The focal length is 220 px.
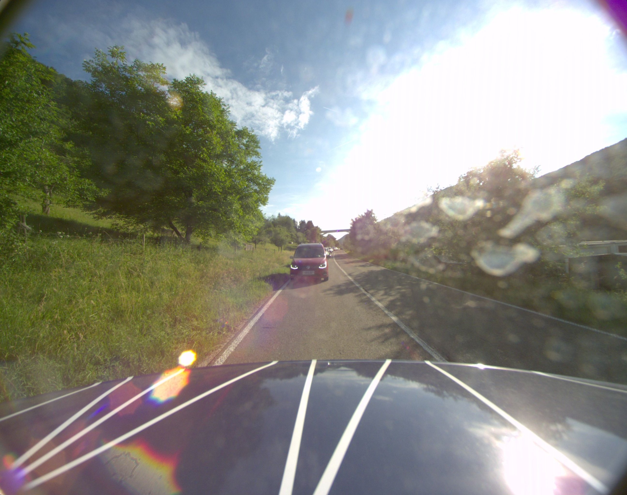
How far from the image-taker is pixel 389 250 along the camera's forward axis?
2253cm

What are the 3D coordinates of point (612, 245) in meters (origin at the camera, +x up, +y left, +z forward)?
(0.32, -20.45, 15.10)

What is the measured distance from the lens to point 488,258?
890 cm

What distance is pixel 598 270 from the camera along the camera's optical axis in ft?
21.4

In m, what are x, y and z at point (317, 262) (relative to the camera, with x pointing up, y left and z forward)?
(-0.56, -0.10, 9.98)

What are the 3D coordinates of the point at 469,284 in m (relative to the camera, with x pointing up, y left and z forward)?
(-1.19, -5.34, 7.58)

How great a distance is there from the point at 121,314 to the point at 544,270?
41.2 feet

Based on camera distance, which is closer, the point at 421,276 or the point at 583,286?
the point at 583,286

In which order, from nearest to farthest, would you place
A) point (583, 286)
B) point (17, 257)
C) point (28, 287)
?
point (28, 287) < point (17, 257) < point (583, 286)

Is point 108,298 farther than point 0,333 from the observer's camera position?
Yes

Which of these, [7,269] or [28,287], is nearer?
[28,287]

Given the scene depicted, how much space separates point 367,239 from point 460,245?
977 inches

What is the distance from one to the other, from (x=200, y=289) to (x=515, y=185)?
36.8 ft

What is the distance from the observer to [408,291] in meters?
7.65

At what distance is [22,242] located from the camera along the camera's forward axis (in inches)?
218

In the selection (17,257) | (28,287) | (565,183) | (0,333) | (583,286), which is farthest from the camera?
(565,183)

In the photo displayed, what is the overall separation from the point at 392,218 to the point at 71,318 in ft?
110

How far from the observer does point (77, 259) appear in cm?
586

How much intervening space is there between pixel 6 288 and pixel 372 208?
43.9 metres

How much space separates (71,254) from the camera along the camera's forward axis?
241 inches

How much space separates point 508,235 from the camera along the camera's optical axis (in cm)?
800

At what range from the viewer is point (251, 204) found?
15216mm

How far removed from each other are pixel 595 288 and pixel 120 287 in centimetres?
1264
